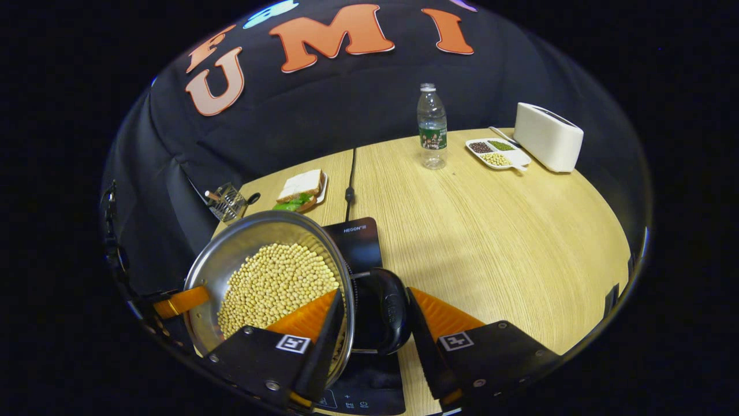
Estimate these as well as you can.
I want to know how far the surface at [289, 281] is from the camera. 19 cm
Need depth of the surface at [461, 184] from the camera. 34 cm
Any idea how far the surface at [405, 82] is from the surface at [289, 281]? 61 cm
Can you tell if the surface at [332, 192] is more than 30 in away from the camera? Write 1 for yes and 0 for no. 0
